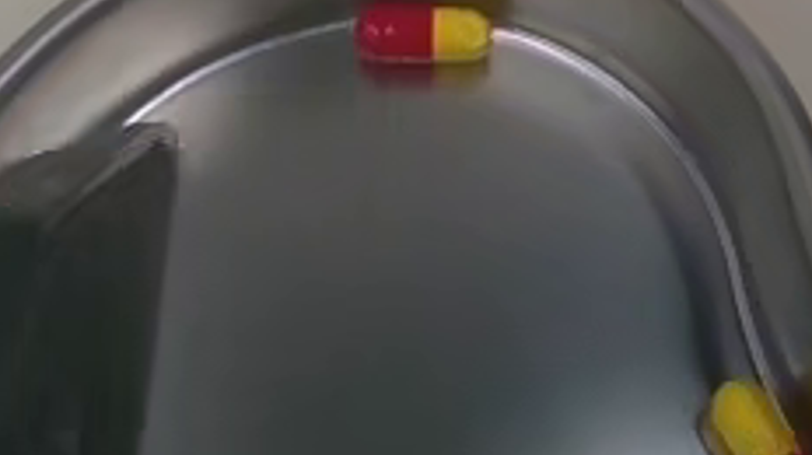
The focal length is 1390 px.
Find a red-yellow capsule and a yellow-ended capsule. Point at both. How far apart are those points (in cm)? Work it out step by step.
Red-yellow capsule: at (446, 36), depth: about 18.1 cm
Yellow-ended capsule: at (750, 439), depth: about 15.5 cm
Difference across the image: about 5.7 cm
Depth difference = 18.1 - 15.5 = 2.6 cm
Total distance = sqrt(difference across the image^2 + depth difference^2) = sqrt(5.7^2 + 2.6^2) = 6.3 cm
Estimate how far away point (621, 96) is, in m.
0.180
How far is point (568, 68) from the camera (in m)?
0.182
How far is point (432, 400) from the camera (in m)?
0.161
